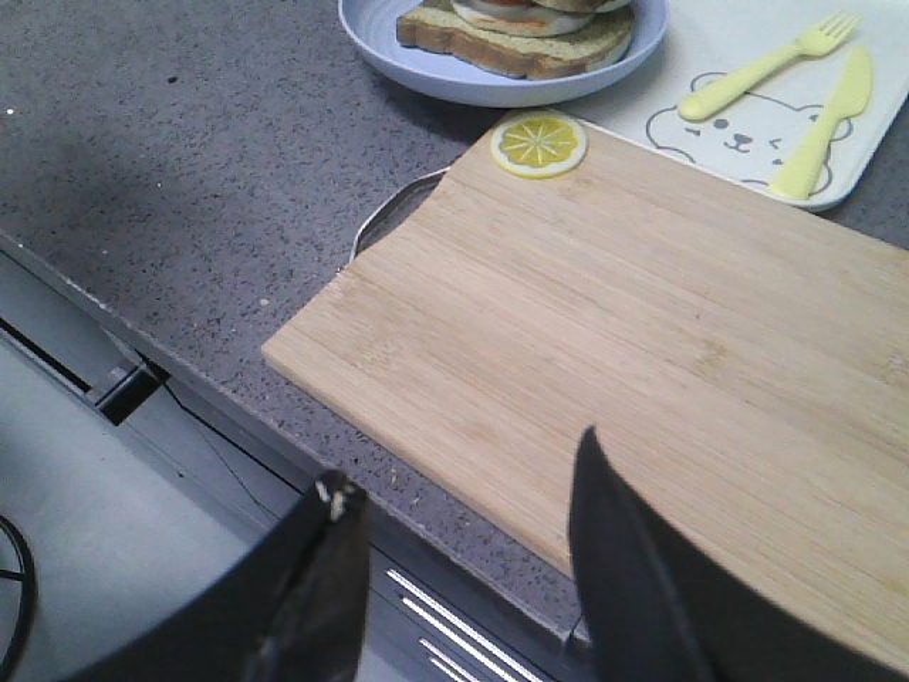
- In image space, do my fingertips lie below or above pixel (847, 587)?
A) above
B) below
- A)
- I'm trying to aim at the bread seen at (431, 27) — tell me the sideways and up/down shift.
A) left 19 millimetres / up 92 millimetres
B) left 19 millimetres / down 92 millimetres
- A)
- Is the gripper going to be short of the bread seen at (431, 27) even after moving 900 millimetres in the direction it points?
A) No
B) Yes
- A)
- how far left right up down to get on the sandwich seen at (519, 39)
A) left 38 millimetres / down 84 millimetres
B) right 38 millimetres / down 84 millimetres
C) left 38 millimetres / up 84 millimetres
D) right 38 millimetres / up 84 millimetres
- D)
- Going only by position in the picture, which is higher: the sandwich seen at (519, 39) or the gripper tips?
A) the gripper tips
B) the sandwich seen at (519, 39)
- B)
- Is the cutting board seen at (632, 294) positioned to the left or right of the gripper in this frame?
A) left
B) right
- B)
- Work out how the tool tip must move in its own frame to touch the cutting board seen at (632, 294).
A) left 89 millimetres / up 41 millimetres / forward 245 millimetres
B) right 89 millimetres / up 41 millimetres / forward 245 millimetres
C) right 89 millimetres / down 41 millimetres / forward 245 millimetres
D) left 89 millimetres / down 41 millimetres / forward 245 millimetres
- C)
